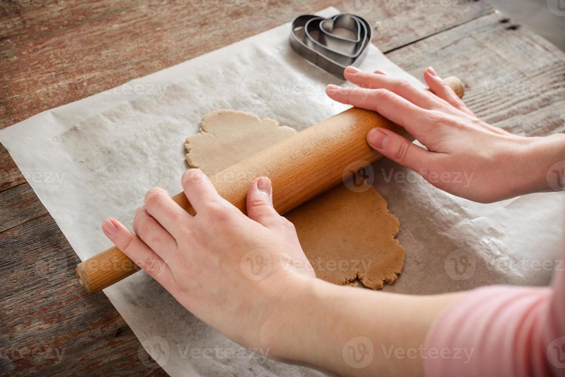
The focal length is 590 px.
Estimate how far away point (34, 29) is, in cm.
59.7
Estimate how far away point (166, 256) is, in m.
0.407
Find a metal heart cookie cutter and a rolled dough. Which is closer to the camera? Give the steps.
Metal heart cookie cutter: pixel (331, 40), depth ≈ 63.1 cm
Rolled dough: pixel (320, 220), depth ≈ 48.8 cm
Comparison: 48.8 < 63.1
Answer: rolled dough
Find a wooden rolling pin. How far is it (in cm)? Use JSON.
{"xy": [285, 173], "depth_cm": 46.2}
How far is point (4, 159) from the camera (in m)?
0.504
